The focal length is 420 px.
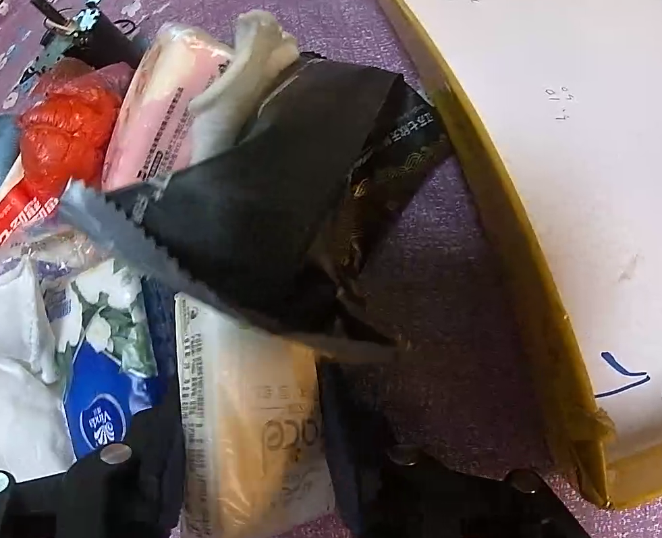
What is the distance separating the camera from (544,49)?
142mm

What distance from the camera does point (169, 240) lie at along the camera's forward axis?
7.8 centimetres

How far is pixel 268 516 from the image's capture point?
0.087m

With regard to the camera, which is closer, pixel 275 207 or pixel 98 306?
pixel 275 207

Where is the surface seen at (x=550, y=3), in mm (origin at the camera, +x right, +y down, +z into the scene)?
(112, -123, 148)

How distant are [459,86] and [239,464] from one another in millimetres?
112

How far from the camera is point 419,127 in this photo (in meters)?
0.137

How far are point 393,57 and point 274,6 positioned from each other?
9.3 centimetres

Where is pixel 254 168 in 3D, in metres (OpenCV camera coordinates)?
(-0.016, -0.022, 0.089)

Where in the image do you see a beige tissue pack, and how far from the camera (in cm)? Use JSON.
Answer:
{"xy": [254, 428], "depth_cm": 8.9}

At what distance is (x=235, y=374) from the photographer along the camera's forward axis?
0.091 metres

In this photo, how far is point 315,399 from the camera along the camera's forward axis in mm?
101

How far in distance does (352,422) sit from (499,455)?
5.3 cm

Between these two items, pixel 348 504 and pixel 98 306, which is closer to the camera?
pixel 348 504

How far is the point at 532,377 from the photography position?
0.110 m

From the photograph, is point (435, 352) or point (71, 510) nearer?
point (71, 510)

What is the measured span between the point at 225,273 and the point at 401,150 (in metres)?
0.083

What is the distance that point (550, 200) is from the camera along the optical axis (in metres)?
0.125
